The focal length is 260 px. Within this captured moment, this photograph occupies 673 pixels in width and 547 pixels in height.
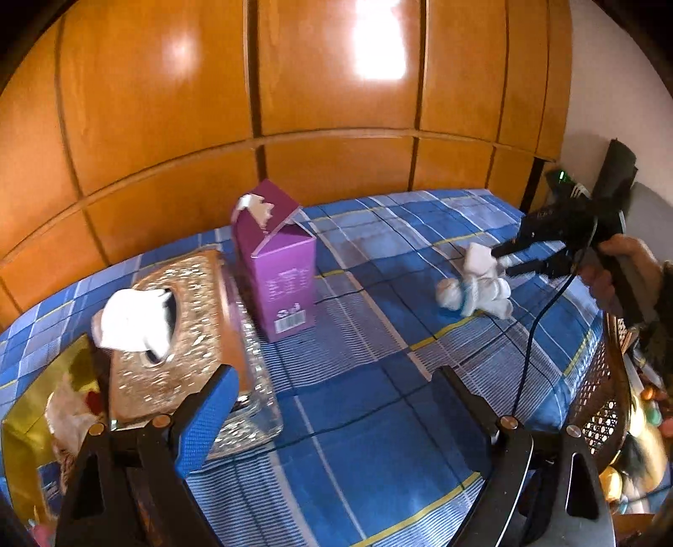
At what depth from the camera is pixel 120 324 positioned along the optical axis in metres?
0.13

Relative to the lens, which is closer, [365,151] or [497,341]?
[497,341]

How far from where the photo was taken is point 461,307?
30.1cm

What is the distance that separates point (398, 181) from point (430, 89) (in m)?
0.27

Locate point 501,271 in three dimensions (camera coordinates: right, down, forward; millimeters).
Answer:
(253, -33, 330)

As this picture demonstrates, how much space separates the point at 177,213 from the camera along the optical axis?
420 millimetres

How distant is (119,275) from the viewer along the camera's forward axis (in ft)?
1.18

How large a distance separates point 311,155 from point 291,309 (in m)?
0.36

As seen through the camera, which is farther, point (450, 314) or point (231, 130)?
point (231, 130)

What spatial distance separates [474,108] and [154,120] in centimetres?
78.0

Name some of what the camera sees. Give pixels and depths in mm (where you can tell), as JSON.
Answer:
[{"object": "ornate tissue box", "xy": [185, 337], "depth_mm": 152}, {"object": "upright purple carton", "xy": [278, 273], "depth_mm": 221}, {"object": "gold tray", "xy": [25, 434]}, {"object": "blue plaid sheet", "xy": [370, 404], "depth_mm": 223}]

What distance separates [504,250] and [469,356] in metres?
0.13

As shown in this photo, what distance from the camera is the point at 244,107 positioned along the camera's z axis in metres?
0.35

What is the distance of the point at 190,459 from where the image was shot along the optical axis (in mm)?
60

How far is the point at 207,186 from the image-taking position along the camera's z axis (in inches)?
16.46

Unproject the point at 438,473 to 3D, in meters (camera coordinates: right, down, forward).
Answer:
(0.090, 0.155, 0.169)

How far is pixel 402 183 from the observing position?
60.1 cm

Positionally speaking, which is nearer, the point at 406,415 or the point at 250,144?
the point at 406,415
